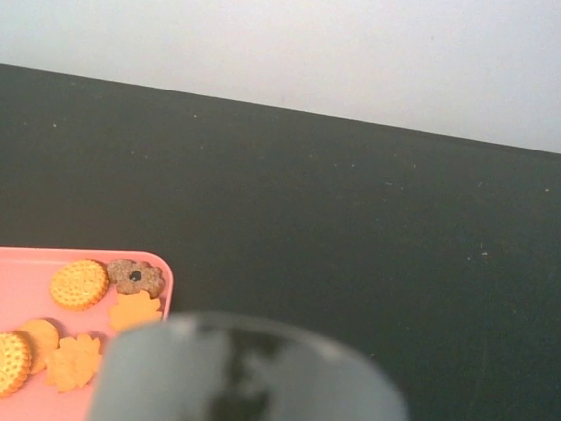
Q1. The spot at pixel 302,171: how much farther than the spot at pixel 513,397? Roughly is fine.
A1. 15 cm

Q2. Estimate how far from the lens the spot at pixel 520,8 is. Roughly is fine.
A2. 45 cm

Q3. Please report the distance between the lens and the spot at pixel 160,185. Roughly is fine.
A3. 45 cm

Q4. The spot at pixel 184,218 — depth? Roughly is fine.
A4. 42 cm

Q5. Tell me: the spot at pixel 75,134 or the spot at pixel 22,78, which is nearer the camera?
A5. The spot at pixel 75,134

Q6. Next, the distance between the spot at pixel 513,397 and the spot at pixel 75,134. Roughly is fine.
A6. 51 cm

